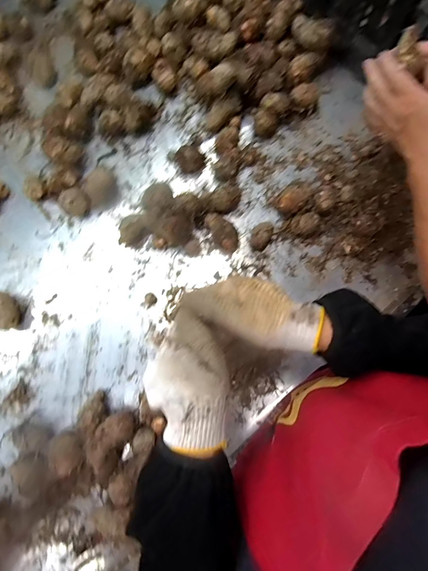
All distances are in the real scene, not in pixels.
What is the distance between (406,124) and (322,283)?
0.247 m

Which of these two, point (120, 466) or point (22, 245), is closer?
point (120, 466)

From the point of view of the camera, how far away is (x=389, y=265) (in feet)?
1.790

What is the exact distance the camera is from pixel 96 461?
16.89 inches

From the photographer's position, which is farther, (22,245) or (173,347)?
(22,245)

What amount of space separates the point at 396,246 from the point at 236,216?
0.279 metres

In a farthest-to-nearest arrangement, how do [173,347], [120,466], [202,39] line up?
[202,39], [120,466], [173,347]

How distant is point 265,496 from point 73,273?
1.412 ft

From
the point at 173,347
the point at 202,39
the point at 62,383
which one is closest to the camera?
the point at 173,347

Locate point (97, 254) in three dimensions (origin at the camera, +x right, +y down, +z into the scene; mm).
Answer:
(-198, -53, 541)

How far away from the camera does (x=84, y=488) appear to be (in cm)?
46.4

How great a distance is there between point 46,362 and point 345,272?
513 millimetres

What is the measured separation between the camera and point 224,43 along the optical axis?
558 mm

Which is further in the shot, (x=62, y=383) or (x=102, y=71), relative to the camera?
(x=102, y=71)

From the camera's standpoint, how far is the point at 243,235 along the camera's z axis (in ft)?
1.782

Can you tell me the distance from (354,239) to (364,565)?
0.460 metres

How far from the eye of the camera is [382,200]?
545 millimetres

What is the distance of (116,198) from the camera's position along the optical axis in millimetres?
566

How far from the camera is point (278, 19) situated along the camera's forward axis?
0.560m

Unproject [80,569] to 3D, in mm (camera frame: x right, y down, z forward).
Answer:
(-189, 400, 448)

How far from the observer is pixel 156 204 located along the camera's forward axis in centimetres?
51.2

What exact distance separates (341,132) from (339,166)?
0.071 meters

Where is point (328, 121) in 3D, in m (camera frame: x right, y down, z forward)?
(0.215, -0.307, 0.597)
